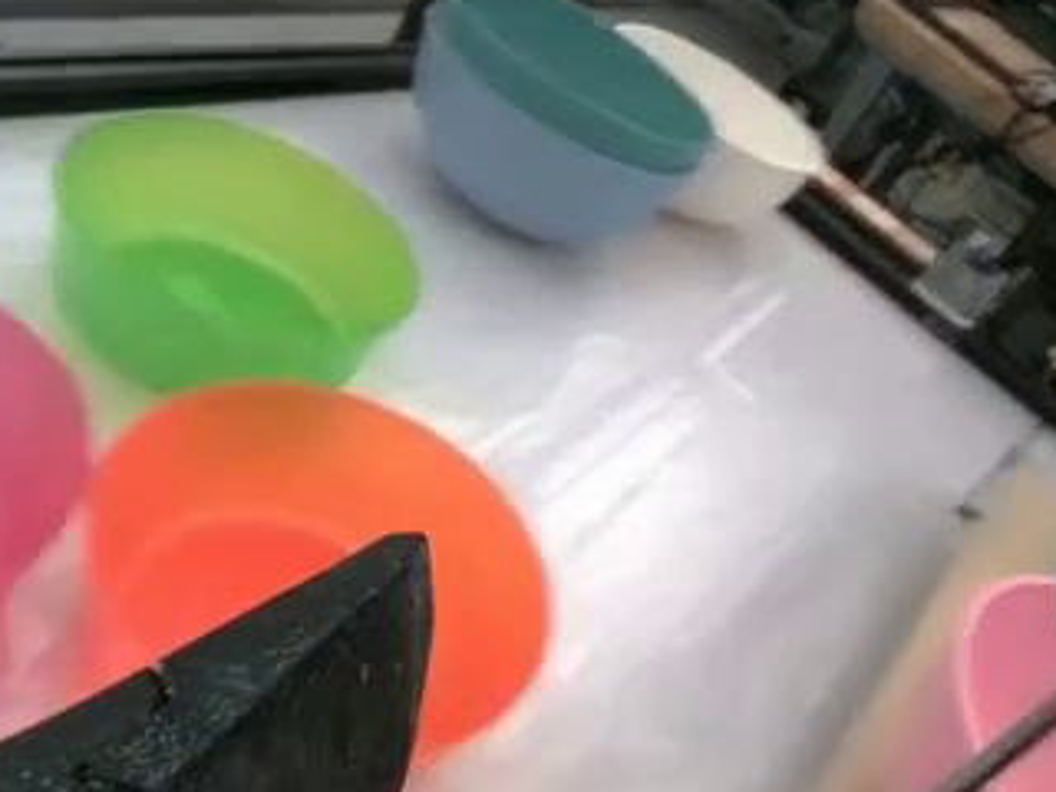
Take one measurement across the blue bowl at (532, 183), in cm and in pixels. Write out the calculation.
Physical size ≈ 11.9 cm
Edges: (417, 95), (641, 229)
Apparent size = √((641 - 417)² + (229 - 95)²) = 261 px
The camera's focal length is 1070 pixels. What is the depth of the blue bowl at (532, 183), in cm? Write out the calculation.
Depth = focal length × physical size / apparent size = 1070 × 11.9 / 261 = 48.8 cm
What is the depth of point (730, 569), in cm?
41.5
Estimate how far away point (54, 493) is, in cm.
24.0
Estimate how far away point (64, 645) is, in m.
0.253
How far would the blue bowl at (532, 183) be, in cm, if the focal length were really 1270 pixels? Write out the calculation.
Depth = focal length × physical size / apparent size = 1270 × 11.9 / 261 = 57.9 cm
